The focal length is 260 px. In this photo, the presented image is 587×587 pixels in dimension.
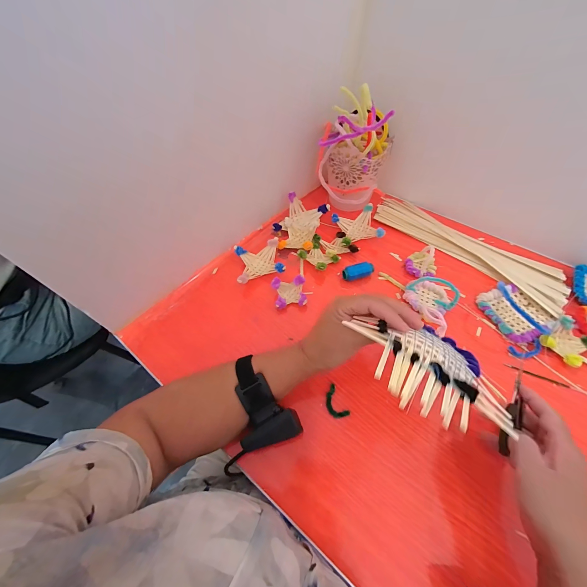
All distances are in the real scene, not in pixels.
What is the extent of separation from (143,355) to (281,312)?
22.8 centimetres

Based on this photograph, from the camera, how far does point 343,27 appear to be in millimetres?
475

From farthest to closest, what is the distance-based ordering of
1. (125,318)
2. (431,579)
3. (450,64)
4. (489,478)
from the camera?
1. (450,64)
2. (125,318)
3. (489,478)
4. (431,579)

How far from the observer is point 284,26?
437 mm

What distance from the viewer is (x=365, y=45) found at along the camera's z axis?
0.497 m

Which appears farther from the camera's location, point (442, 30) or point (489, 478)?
point (442, 30)

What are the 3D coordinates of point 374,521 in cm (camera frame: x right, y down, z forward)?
(9.0, 25.3, 28.5)

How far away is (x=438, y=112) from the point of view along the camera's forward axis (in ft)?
1.712

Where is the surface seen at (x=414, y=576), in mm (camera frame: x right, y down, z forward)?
(124, 289, 261)

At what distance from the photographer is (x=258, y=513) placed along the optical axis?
0.211 meters

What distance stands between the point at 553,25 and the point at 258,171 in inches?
21.01

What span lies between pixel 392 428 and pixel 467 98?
61.5 cm

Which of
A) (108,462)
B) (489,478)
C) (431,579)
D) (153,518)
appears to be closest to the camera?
(153,518)

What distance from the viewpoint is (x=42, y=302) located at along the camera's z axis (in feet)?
2.013

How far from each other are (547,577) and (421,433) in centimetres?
13.7

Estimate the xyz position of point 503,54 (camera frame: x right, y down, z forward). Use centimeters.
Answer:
(37.3, -42.4, 45.6)

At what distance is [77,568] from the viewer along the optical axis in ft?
0.420

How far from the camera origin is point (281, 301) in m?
0.430

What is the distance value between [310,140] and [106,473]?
0.622 m

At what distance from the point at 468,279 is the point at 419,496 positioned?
345mm

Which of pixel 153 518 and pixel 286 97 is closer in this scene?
pixel 153 518

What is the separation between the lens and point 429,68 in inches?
19.81
